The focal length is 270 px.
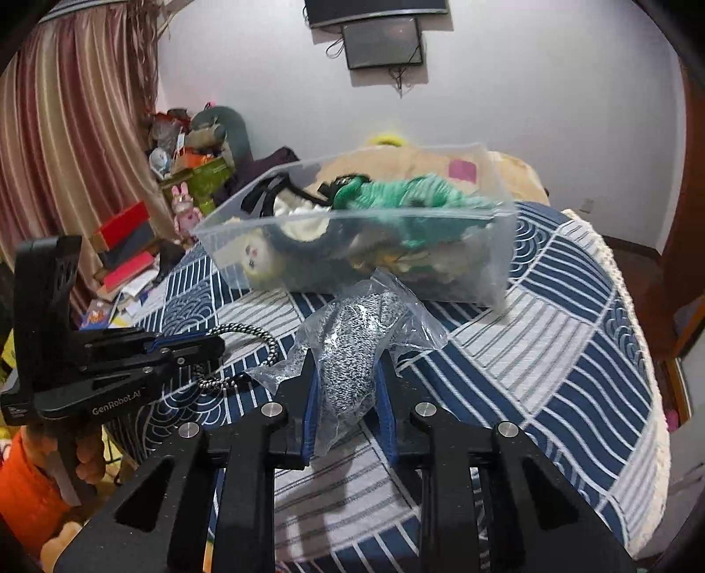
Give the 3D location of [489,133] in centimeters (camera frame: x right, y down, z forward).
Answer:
(77.7, -84.8, 111.8)

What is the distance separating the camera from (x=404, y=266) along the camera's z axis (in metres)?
0.170

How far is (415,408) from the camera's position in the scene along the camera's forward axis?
0.076m

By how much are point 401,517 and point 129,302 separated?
911 mm

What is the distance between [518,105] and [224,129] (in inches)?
67.61

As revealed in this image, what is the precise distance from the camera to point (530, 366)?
0.128 m

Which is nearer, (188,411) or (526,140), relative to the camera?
(188,411)

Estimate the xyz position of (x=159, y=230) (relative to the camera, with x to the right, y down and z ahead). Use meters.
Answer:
(-1.224, -0.414, 1.481)

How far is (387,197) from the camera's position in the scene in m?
0.162

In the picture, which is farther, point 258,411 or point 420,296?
point 420,296

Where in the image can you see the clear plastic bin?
(489, 265)

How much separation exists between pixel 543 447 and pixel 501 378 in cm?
4.9

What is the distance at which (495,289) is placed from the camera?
6.11 inches

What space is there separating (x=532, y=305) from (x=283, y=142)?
173.9cm

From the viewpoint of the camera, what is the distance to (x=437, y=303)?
0.598 ft

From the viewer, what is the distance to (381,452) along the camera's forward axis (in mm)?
118

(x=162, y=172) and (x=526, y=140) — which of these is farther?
(x=162, y=172)

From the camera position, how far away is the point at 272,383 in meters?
0.129
